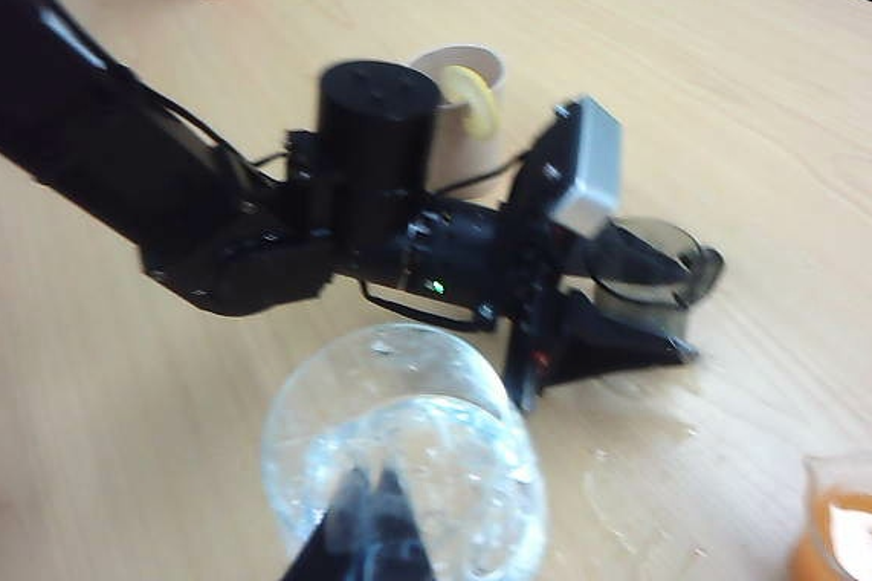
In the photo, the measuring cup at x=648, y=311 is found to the right of the gripper.
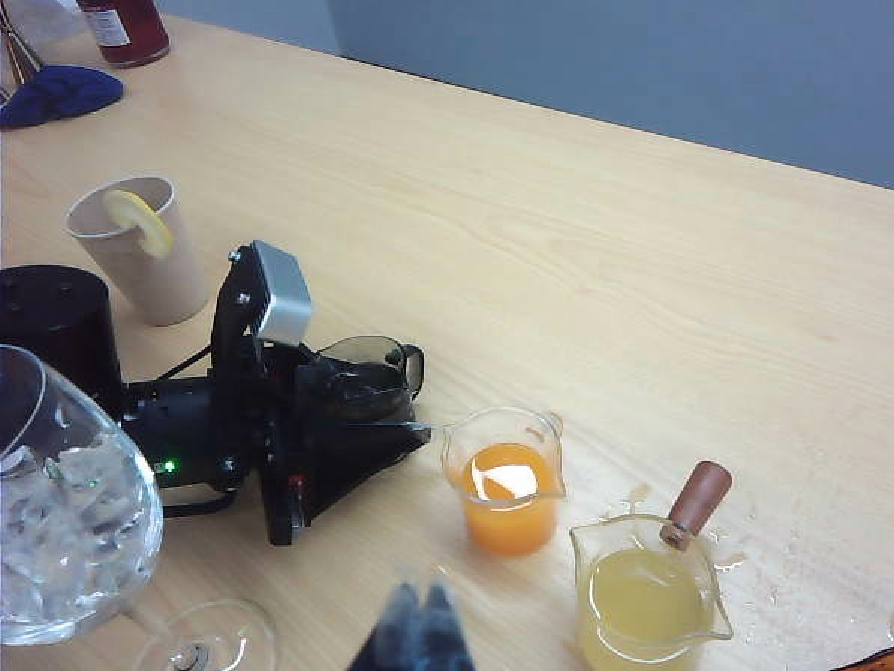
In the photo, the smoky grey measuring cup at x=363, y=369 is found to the left of the gripper.
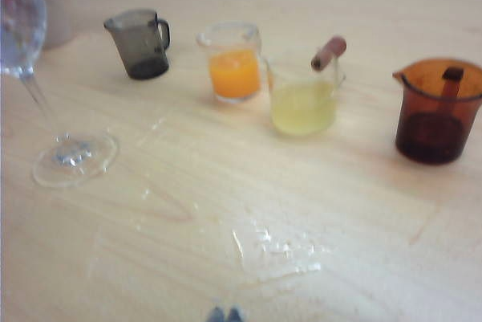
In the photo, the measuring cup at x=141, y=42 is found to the left of the gripper.
